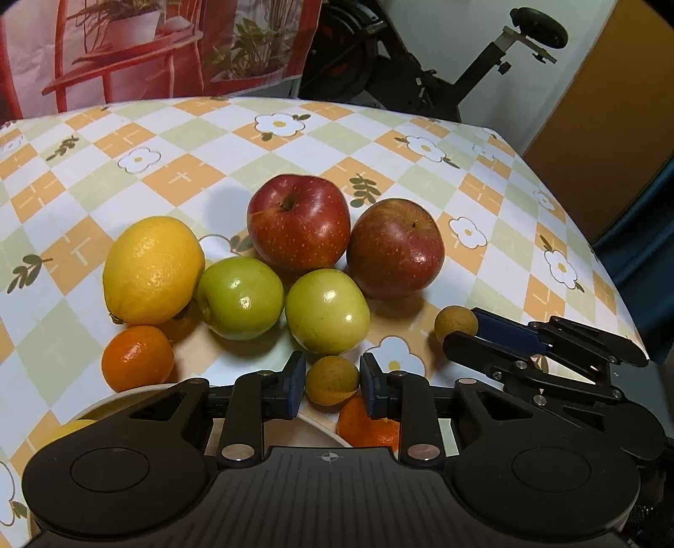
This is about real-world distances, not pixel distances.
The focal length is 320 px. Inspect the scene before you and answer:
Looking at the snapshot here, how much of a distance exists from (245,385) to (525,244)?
1.062 feet

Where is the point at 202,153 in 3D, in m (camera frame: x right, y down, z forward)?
(-0.119, -0.123, 0.260)

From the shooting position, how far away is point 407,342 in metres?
0.202

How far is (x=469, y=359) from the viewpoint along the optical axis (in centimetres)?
16.4

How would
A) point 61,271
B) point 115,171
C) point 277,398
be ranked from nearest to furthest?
point 277,398
point 61,271
point 115,171

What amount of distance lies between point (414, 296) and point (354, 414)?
0.349 feet

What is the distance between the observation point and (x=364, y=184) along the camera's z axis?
0.282 metres

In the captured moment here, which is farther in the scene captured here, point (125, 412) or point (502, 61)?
point (502, 61)

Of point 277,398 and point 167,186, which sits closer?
point 277,398

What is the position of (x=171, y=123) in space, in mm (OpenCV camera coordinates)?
(-174, -177, 279)

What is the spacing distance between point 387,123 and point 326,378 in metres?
0.350

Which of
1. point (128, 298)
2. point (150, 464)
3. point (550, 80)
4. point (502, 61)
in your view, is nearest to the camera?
point (150, 464)

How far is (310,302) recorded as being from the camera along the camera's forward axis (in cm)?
15.6

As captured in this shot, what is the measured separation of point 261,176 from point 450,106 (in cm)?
100.1

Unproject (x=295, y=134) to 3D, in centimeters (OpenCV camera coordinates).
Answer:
(-3.7, -16.0, 30.7)

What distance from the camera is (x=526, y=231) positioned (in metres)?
0.313

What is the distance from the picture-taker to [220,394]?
0.094 metres

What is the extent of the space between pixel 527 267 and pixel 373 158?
197mm

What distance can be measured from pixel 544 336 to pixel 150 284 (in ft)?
0.763

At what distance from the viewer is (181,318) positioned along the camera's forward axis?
0.571 feet

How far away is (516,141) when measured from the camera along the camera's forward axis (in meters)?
1.084

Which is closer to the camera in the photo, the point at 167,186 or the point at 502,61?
the point at 167,186

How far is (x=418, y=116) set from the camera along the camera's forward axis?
1.387 ft
